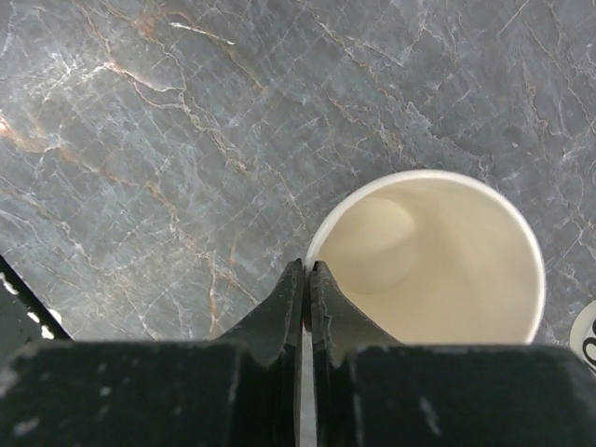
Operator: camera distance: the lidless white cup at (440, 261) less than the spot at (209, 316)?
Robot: yes
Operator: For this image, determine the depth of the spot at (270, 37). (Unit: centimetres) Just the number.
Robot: 21.9
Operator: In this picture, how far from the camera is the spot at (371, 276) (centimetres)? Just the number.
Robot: 23.6
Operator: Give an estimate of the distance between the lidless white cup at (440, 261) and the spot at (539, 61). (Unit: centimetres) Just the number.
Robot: 14.6
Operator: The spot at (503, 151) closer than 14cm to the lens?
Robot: no
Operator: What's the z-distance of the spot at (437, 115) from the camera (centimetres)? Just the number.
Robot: 24.1
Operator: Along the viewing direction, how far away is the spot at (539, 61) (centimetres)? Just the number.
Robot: 24.1
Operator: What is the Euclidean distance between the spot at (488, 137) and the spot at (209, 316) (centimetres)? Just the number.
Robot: 20.8
